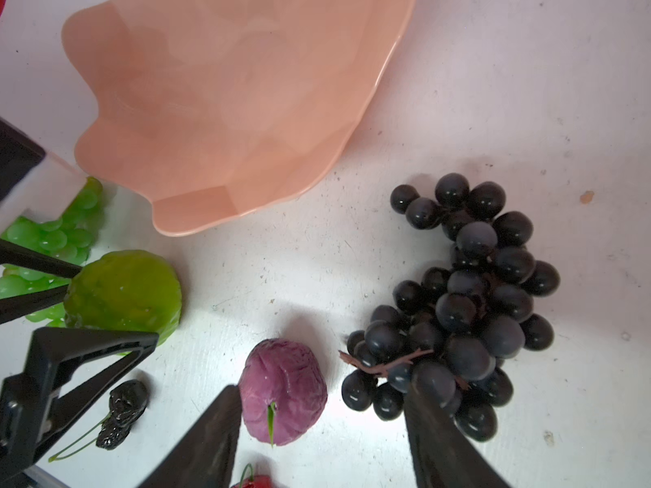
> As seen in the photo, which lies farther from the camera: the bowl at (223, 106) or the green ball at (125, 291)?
The bowl is the farther one.
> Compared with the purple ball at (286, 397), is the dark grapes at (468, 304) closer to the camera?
Yes
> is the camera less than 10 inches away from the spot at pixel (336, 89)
Yes
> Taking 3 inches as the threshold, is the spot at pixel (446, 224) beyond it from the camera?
Yes
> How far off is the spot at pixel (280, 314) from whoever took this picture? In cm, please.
That's 21.7 centimeters.
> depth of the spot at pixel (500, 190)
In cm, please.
About 14.6 centimeters from the camera.
